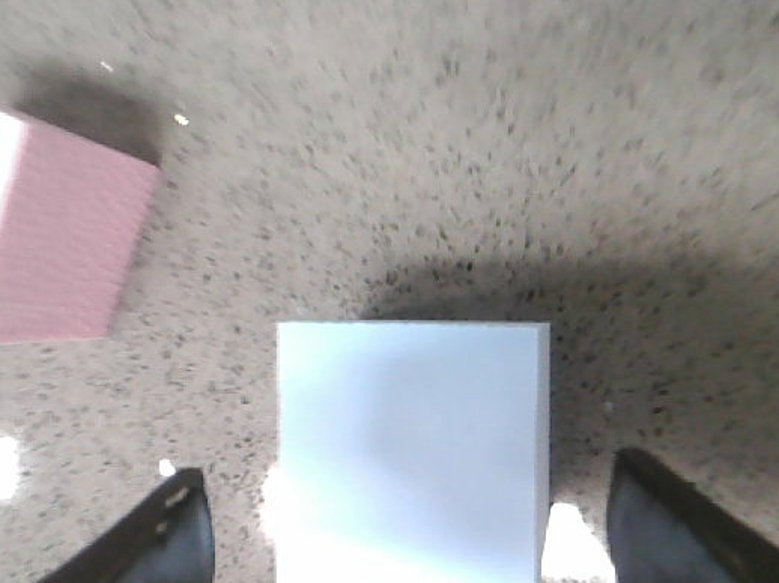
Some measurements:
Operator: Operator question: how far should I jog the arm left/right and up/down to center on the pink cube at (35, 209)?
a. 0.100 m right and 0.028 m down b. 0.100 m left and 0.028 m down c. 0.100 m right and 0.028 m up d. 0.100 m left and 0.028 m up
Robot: d
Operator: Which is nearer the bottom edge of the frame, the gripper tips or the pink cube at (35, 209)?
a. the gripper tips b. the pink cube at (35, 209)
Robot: a
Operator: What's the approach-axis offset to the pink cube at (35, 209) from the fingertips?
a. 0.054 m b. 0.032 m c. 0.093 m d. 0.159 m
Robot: c
